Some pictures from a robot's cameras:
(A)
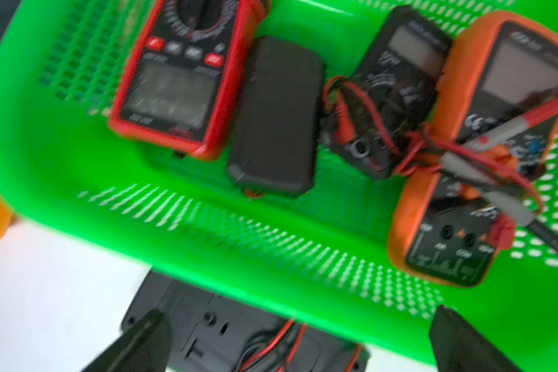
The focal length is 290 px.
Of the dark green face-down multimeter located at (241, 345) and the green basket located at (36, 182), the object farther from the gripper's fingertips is the green basket.
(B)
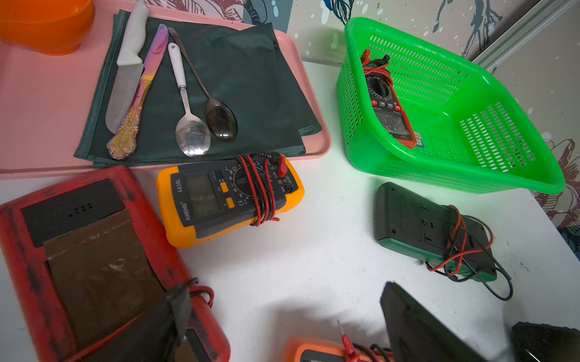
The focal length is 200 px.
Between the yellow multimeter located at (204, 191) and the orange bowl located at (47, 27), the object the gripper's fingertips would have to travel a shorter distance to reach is the yellow multimeter.
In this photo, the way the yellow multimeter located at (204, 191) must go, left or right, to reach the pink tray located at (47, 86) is left.
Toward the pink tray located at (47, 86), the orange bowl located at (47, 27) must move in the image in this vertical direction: down.
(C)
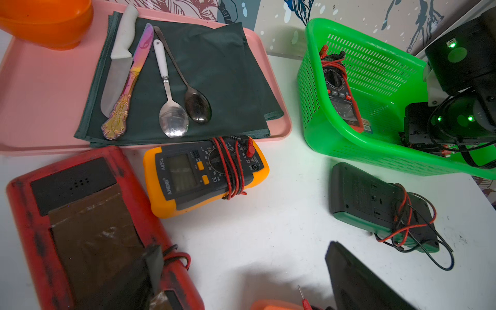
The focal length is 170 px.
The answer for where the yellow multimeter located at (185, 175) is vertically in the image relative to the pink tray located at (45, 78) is down.
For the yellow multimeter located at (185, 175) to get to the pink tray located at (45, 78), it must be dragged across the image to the left.
